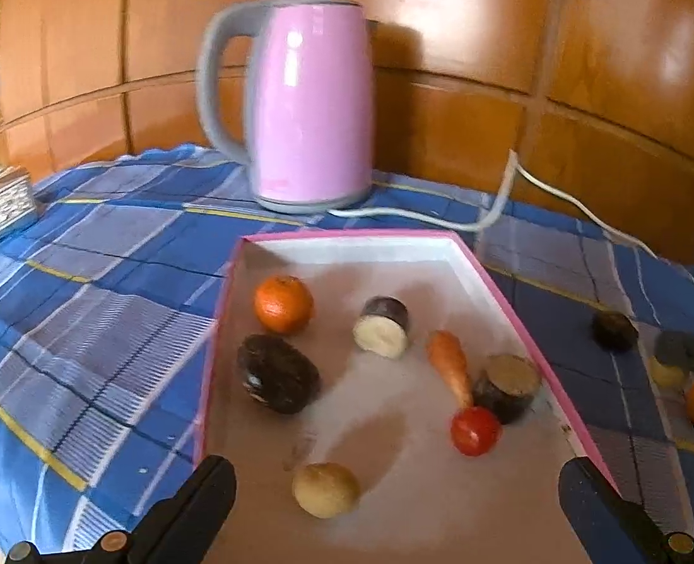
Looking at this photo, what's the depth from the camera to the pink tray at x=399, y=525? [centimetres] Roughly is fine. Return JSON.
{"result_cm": 15}
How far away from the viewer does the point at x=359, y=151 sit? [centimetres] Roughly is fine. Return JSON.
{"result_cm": 42}
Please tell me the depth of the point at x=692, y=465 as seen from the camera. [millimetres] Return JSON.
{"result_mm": 167}
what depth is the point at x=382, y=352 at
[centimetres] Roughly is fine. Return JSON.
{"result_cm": 24}
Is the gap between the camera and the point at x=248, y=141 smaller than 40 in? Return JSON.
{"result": true}
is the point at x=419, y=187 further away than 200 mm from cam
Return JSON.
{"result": true}
